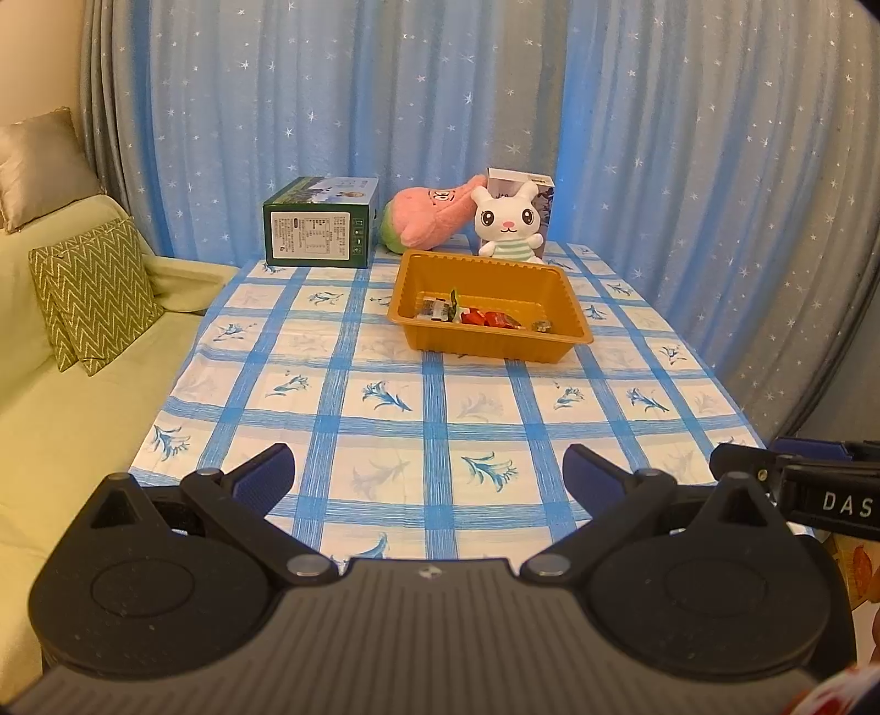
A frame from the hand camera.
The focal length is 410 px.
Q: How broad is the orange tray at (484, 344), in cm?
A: 28.1 cm
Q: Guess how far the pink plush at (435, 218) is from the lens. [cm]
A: 80.4 cm
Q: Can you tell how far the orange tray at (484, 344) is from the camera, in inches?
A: 22.1 in
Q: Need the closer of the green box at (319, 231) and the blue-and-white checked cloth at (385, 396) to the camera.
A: the blue-and-white checked cloth
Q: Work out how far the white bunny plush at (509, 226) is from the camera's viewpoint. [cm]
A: 73.4 cm
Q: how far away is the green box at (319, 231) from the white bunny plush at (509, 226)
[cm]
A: 35.7 cm
